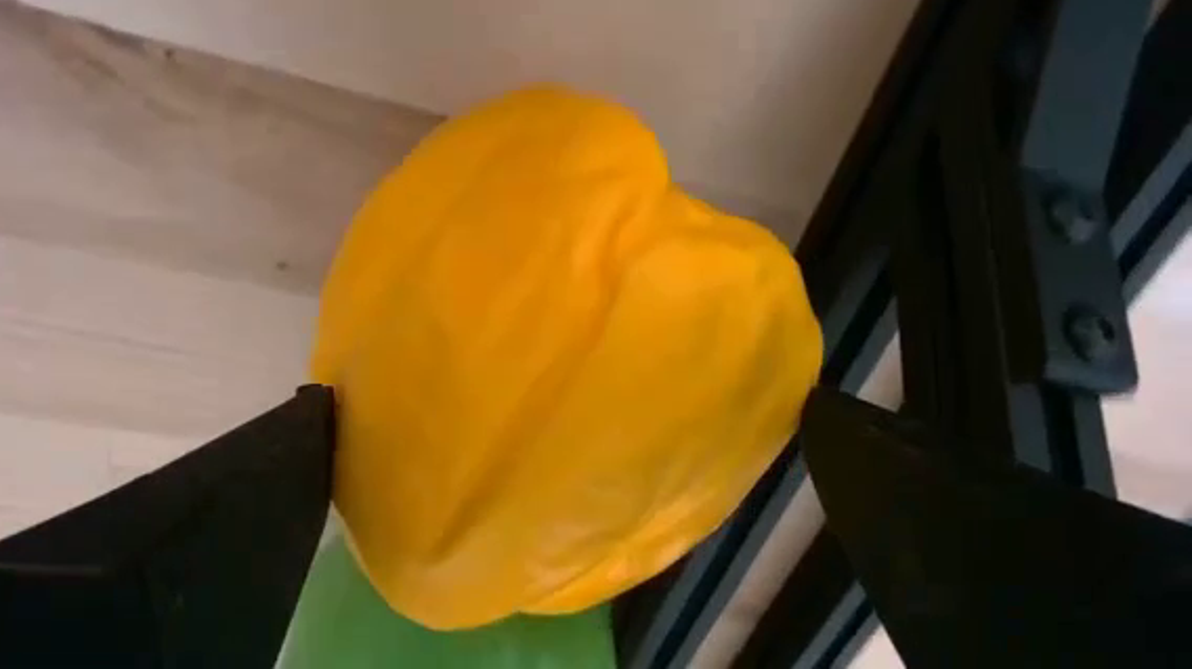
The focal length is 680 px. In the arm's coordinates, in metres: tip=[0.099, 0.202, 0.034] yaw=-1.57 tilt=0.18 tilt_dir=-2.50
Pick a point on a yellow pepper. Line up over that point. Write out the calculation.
Yellow pepper: at (563, 342)
Where the gripper would land: (585, 411)
Offset right in the picture ≈ -0.006 m
Offset up in the picture ≈ 0.019 m
Picture right, in the arm's axes = (cos(yaw), sin(yaw)) = (cos(-1.57), sin(-1.57)) = (0.001, -1.000)
Picture up, in the arm's axes = (-sin(yaw), cos(yaw)) = (1.000, 0.001)
Move = offset right × picture right + offset up × picture up = -0.006 × (0.001, -1.000) + 0.019 × (1.000, 0.001) = (0.019, 0.006) m
New position = tip + move = (0.099, 0.202) + (0.019, 0.006) = (0.118, 0.208) m
Distance to move = √(0.019² + 0.006²) = 0.01992 m
Lined up before the move (within 0.02 m)? 0.01992 < 0.02, so yes
